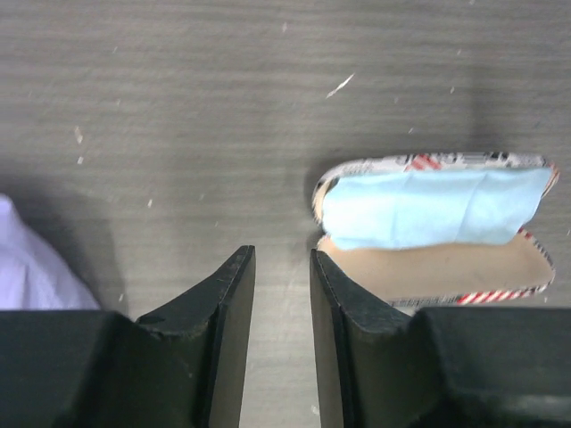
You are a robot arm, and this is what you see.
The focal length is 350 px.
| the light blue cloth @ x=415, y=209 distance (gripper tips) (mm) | 134 |
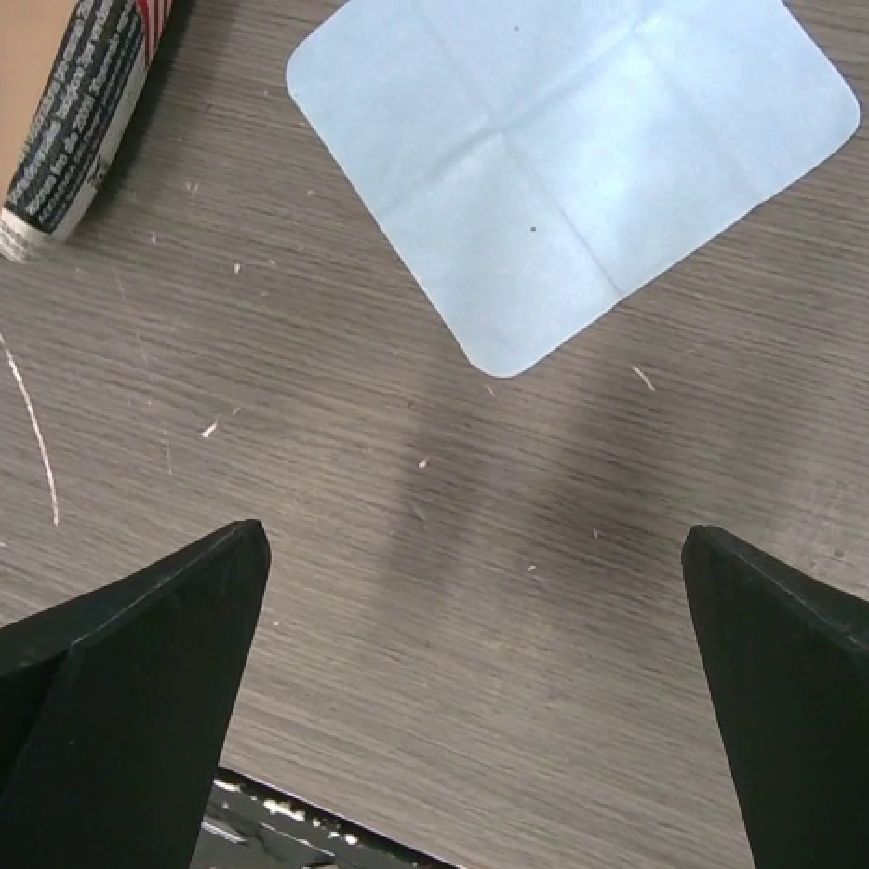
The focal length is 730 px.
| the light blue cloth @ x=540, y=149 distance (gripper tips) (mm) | 143 |
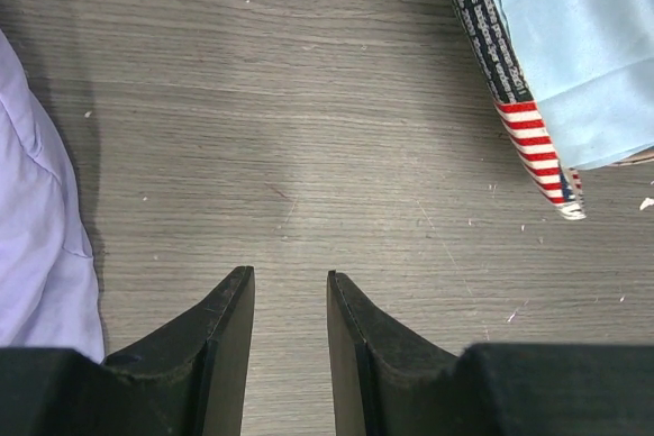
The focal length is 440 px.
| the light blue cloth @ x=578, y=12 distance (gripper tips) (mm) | 184 |
